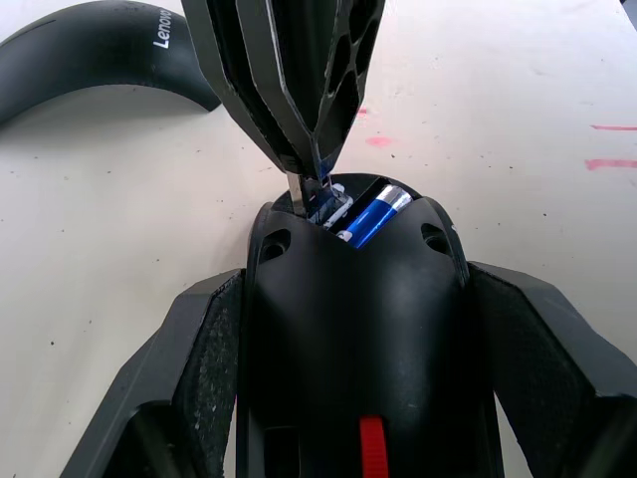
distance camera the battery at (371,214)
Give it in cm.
10.6
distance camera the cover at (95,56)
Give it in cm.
14.7
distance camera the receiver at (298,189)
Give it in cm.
9.9
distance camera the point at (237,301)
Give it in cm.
8.7
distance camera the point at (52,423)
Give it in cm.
9.9
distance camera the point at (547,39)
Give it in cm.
17.9
